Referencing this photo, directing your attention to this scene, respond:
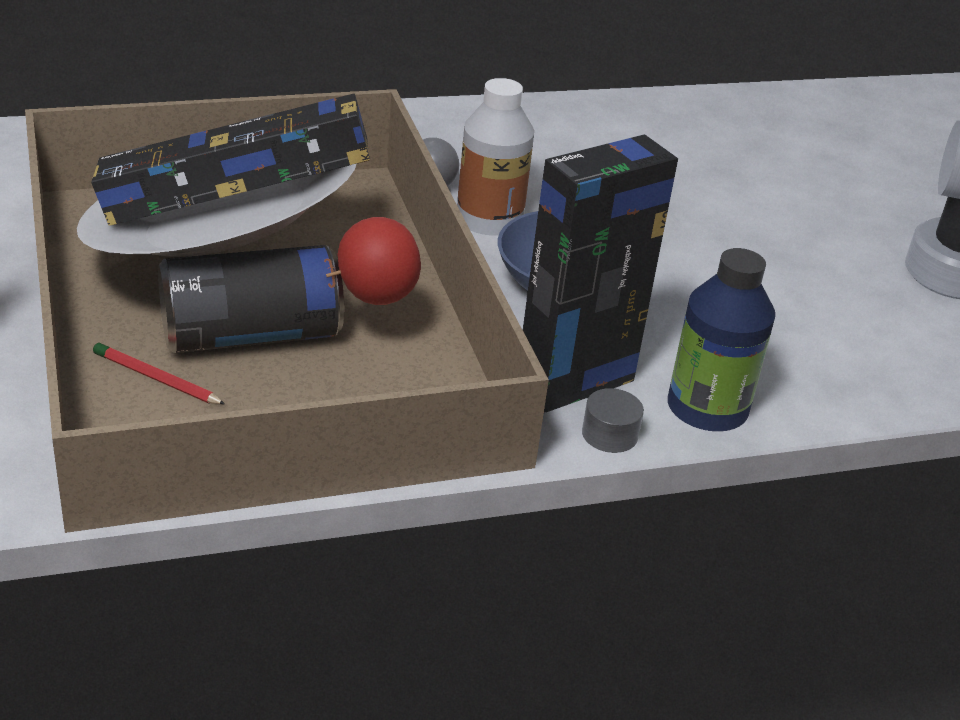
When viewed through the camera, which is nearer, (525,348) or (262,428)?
(262,428)

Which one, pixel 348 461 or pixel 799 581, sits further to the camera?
pixel 799 581

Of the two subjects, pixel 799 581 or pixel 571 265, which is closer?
pixel 571 265

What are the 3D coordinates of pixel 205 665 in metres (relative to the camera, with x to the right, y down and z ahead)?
(-0.316, 0.351, 1.580)

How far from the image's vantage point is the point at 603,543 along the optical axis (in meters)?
1.795

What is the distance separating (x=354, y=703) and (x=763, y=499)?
658 millimetres

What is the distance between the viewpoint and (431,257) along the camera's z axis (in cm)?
108.8

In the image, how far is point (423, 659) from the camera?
1.615 meters

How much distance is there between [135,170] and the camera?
3.196 feet

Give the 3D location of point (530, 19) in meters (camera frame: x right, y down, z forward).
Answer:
(0.114, -0.768, 3.099)

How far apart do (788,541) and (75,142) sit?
1.114 m

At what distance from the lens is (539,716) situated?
5.134 ft

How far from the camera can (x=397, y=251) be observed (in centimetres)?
93.2

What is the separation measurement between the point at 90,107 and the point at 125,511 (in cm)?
40.3

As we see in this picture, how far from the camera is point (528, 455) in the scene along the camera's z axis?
0.900m

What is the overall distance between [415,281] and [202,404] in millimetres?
167

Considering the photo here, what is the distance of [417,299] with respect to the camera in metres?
1.046
